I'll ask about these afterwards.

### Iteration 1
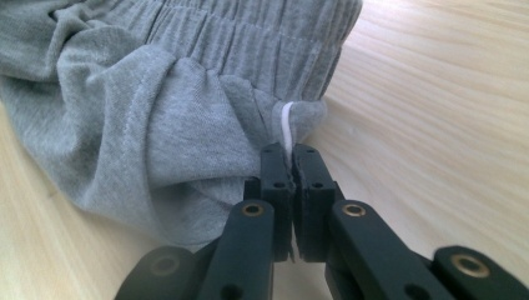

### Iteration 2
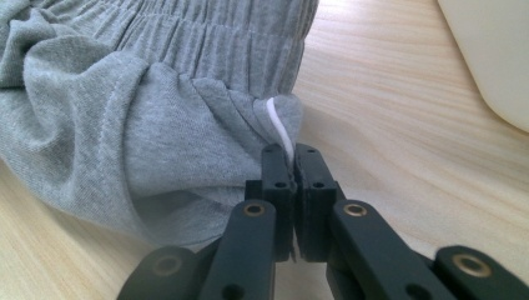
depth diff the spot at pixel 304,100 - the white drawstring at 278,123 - 0.058 metres
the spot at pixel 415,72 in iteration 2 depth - 0.164 metres
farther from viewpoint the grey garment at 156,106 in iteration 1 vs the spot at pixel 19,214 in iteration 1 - The spot at pixel 19,214 in iteration 1
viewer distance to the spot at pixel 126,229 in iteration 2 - 0.094 metres
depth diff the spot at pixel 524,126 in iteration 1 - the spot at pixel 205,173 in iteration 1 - 0.039 metres
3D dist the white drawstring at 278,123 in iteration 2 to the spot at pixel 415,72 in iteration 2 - 0.112 metres
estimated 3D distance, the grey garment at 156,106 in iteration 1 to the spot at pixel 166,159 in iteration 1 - 0.019 metres
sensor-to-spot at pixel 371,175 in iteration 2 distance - 0.129 metres
